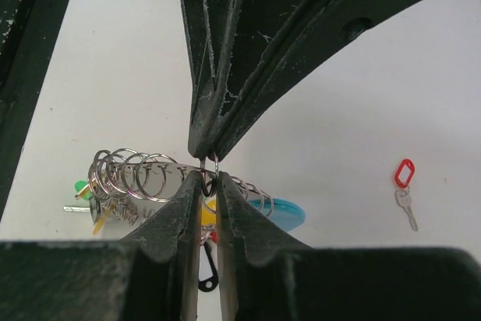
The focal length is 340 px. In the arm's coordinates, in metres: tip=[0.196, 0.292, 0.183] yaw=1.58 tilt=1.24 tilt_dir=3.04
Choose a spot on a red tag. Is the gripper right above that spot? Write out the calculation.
Red tag: pixel (403, 175)
Spot straight below the gripper: (147, 219)
Gap right in the picture: about 0.331 m
Gap up in the picture: about 0.067 m
Picture right, in the arm's axes = (cos(yaw), sin(yaw)) = (cos(1.58), sin(1.58)) = (-0.009, 1.000)
Picture up, in the arm's axes = (-sin(yaw), cos(yaw)) = (-1.000, -0.009)
Move = gap right * picture right + gap up * picture up = 0.331 * (-0.009, 1.000) + 0.067 * (-1.000, -0.009) = (-0.070, 0.330) m
Target = tip + move = (0.196, 0.292) + (-0.070, 0.330) = (0.126, 0.622) m
Distance to move = sqrt((-0.070)^2 + 0.330^2) = 0.337 m
Lined up (within 0.02 m)? 0.337 >= 0.02, so no
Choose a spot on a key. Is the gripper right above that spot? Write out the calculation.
Key: pixel (403, 198)
Spot straight below the gripper: (147, 219)
Gap right in the picture: about 0.322 m
Gap up in the picture: about 0.036 m
Picture right, in the arm's axes = (cos(yaw), sin(yaw)) = (cos(1.58), sin(1.58)) = (-0.009, 1.000)
Picture up, in the arm's axes = (-sin(yaw), cos(yaw)) = (-1.000, -0.009)
Move = gap right * picture right + gap up * picture up = 0.322 * (-0.009, 1.000) + 0.036 * (-1.000, -0.009) = (-0.039, 0.322) m
Target = tip + move = (0.196, 0.292) + (-0.039, 0.322) = (0.157, 0.614) m
Distance to move = sqrt((-0.039)^2 + 0.322^2) = 0.324 m
Lined up (within 0.02 m)? 0.324 >= 0.02, so no
